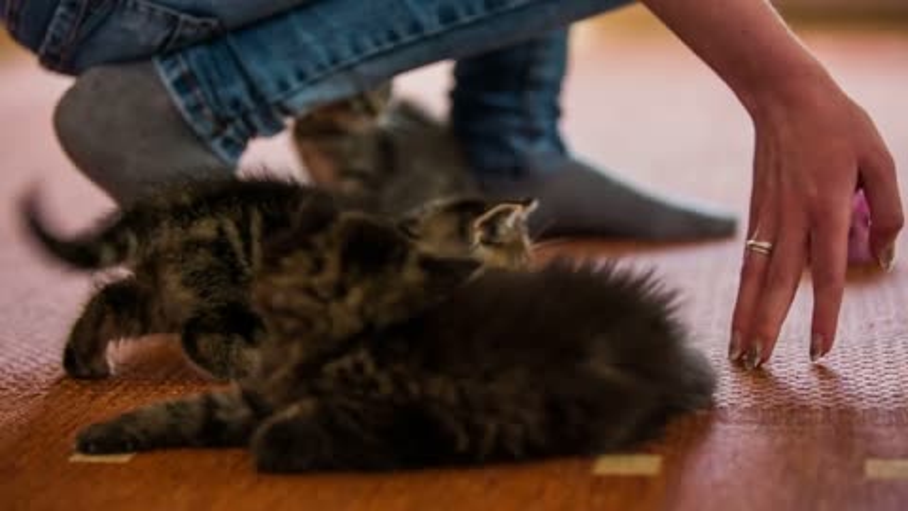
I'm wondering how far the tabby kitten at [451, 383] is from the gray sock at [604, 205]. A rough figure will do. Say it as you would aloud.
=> Two feet.
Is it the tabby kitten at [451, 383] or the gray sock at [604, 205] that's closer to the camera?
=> The tabby kitten.
